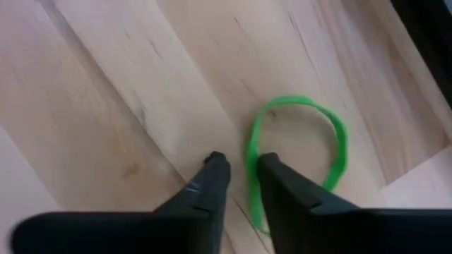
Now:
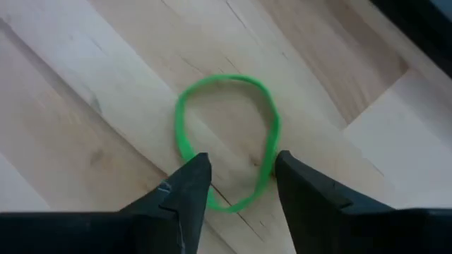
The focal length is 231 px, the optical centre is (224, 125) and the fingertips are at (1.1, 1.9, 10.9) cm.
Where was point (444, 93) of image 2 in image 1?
out of view
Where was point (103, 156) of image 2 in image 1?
[138, 170]
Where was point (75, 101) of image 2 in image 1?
[120, 108]
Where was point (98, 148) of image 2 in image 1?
[134, 162]
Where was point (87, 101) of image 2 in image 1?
[133, 111]
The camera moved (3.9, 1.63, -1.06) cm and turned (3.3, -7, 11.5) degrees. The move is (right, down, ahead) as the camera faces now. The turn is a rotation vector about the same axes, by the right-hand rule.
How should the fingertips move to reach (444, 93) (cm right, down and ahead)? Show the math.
Match in image 1: out of view, so can't triangulate
Estimated depth ≈ 9.9 cm
Right of the camera ≈ 9.6 cm
Down from the camera ≈ -1.4 cm
From the fingertips = (right, down, depth) − fingertips = (9.6, -1.4, 9.9) − (1.1, 1.9, 10.9) = (8.5, -3.3, -1.0) cm
Between the fingers? no
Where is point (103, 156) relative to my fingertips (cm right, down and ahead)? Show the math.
Match in image 1: (138, 170)
Lens distortion: small
Corrected for the turn = (138, 170) rotated by (-3.3, 7, -11.5) degrees = (179, 195)
Disparity in x = 179 − 103 = 76 px
Pixels from centre = 179 − 224 = -45 px
Depth = (focal length × move right − pixels from centre × move ahead) ÷ disparity = (231 × 3.9 − (-45) × (-1.06)) ÷ 76 = (900.9 − 47.7) ÷ 76 = 853.2 ÷ 76 = 11.2 cm
Right of the camera = (x − centre x) × depth ÷ focal length = (103 − 224) × 11.2 ÷ 231 = -5.9 cm
Down from the camera = (y − centre y) × depth ÷ focal length = (156 − 125) × 11.2 ÷ 231 = 1.5 cm
From the fingertips = (right, down, depth) − fingertips = (-5.9, 1.5, 11.2) − (1.1, 1.9, 10.9) = (-7.0, -0.4, 0.3) cm
Between the fingers? no
